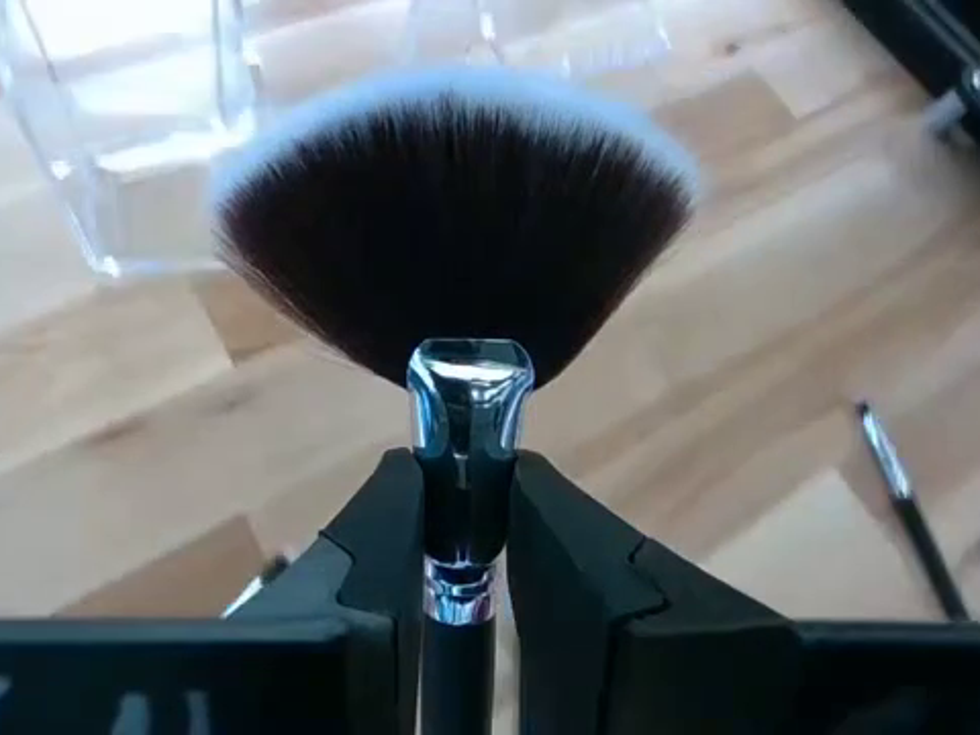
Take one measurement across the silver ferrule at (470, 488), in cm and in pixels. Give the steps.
Actual size ≈ 4.1 cm
Edge pixels: (470, 339), (470, 621)
Size in pixels = 621 − 339 = 282 px
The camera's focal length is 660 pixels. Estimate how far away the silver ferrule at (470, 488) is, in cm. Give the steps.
Distance from the camera = focal length × actual size / size in pixels = 660 × 4.1 / 282 = 9.6 cm
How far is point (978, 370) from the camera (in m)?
0.275
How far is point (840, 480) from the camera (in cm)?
24.4
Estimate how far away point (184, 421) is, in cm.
20.9
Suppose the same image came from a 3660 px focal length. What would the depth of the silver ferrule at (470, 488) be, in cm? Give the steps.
Distance from the camera = focal length × actual size / size in pixels = 3660 × 4.1 / 282 = 53.2 cm
